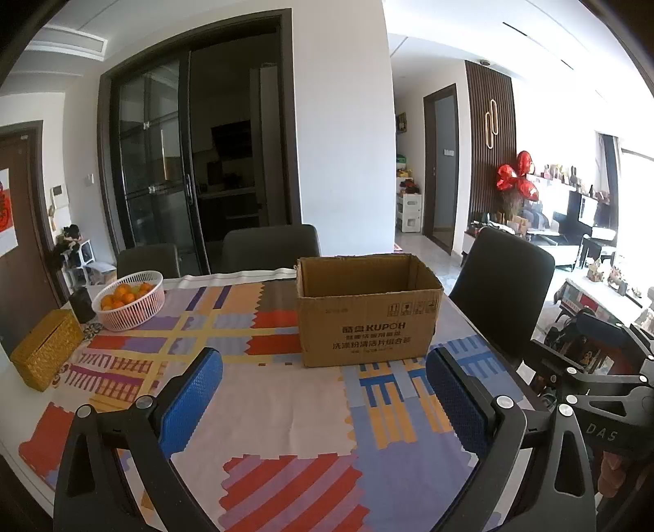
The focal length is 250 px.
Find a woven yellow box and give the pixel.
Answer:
(44,348)

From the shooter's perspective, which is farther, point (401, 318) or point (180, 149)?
point (180, 149)

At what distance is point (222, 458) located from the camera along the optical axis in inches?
10.25

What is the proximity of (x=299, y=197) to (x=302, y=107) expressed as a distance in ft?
1.815

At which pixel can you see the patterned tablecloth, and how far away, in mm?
(285,401), 362 mm

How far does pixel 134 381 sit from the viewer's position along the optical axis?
14.48 inches

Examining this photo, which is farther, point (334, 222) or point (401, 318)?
point (334, 222)

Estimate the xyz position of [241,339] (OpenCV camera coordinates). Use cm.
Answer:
(-17.4, 12.9, 50.5)

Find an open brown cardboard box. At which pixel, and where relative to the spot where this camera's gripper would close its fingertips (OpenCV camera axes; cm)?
[368, 319], offset (6.8, 2.8, 24.8)

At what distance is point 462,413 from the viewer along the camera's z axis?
0.072m

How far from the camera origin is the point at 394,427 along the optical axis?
1.004ft

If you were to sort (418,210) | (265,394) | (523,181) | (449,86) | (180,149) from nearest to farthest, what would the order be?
(265,394) < (180,149) < (523,181) < (449,86) < (418,210)

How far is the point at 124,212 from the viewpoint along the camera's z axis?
1.466 metres

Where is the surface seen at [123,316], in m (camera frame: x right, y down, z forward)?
(-0.523, 0.098, 0.498)

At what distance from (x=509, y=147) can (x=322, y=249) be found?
2.420 meters

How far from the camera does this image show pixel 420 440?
0.280 metres

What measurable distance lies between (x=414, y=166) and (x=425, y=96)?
1.187 metres

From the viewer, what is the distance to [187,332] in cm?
52.6

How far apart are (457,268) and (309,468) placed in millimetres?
2721

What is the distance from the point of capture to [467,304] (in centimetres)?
85.7
